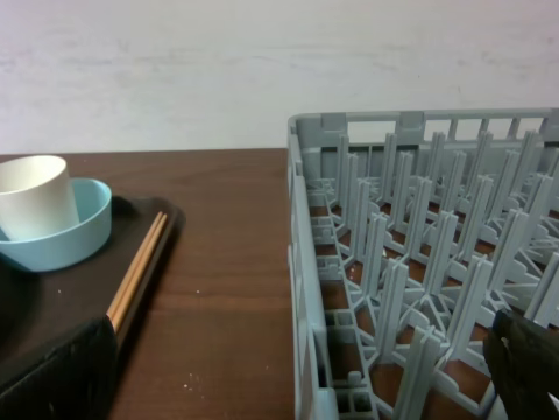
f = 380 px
Operator: Would a gripper starting at the left edge of the image have more or less risk of hitting the white cup seen at (40,216) than one at the right edge?
Robot: more
Operator: If the camera were level and pointing due north, would the white cup seen at (40,216) be toward the east or west?
Robot: west
